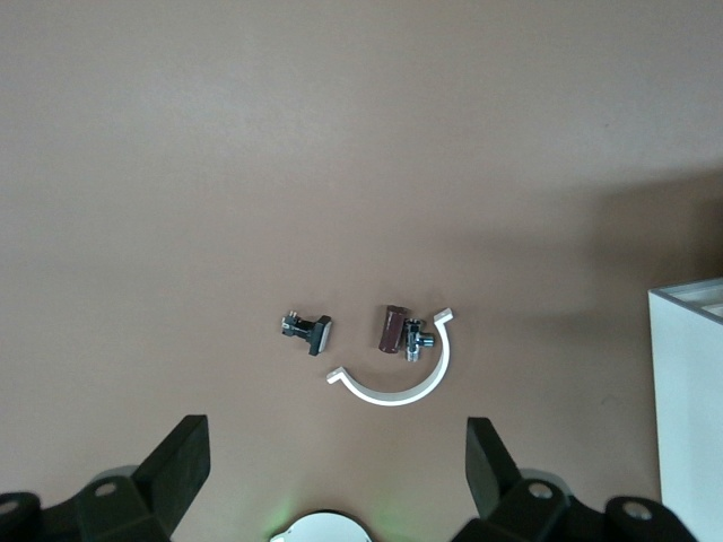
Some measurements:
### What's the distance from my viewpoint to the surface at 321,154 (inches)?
22.4

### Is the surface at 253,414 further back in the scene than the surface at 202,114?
yes

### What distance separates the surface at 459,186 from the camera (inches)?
22.5

